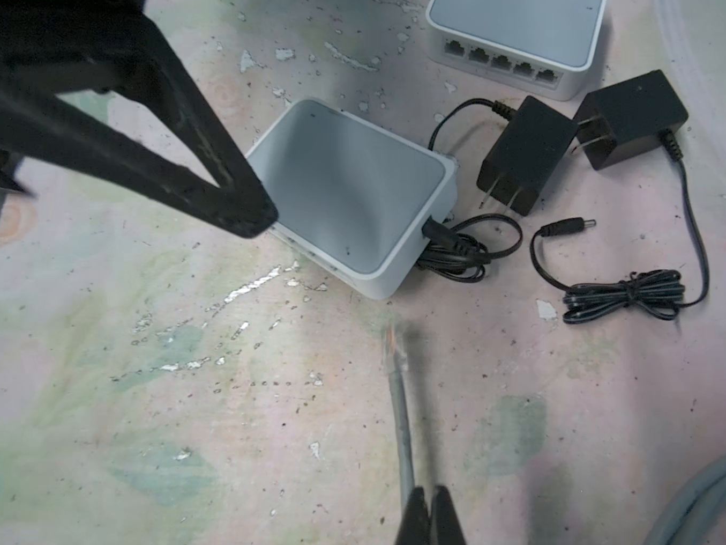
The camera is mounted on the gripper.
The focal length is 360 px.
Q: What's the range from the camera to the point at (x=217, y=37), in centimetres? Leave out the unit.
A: 26.8
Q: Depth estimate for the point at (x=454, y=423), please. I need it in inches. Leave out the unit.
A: 6.9
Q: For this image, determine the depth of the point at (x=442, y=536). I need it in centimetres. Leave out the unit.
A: 6.9
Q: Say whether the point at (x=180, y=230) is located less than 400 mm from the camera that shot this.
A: Yep
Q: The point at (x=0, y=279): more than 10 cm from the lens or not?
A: Yep
